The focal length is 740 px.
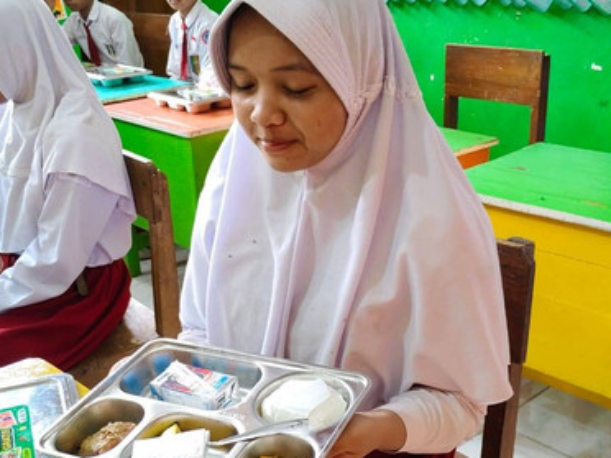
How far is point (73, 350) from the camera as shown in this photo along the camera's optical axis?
1.63m

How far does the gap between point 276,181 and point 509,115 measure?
8.75 ft

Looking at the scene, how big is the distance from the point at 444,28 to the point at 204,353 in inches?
122

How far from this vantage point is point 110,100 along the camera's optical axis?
131 inches

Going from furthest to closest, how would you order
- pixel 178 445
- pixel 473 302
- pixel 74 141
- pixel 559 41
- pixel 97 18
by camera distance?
pixel 97 18, pixel 559 41, pixel 74 141, pixel 473 302, pixel 178 445

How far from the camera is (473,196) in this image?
1032mm

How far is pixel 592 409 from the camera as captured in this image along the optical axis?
2.26 metres

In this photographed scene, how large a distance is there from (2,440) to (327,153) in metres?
0.55

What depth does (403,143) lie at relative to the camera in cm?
100

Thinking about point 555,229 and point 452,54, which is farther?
point 452,54

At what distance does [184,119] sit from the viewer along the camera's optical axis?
2.92 meters

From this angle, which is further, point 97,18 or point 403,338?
point 97,18

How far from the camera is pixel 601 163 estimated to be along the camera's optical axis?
2.38 m

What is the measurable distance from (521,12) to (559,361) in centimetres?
185

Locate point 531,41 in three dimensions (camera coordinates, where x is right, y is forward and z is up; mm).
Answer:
(1010, 3340, 838)

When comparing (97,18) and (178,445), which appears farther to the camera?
(97,18)

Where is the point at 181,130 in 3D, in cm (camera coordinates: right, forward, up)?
(-46, 274, 37)

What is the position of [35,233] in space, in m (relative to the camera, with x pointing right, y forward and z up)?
(-0.64, 1.71, -0.01)

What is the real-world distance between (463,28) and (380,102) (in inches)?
109

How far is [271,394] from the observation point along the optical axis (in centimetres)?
83

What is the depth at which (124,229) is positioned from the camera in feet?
5.62

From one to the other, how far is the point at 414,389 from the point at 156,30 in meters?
3.96

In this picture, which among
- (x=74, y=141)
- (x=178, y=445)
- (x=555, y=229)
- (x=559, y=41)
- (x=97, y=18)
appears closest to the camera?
(x=178, y=445)
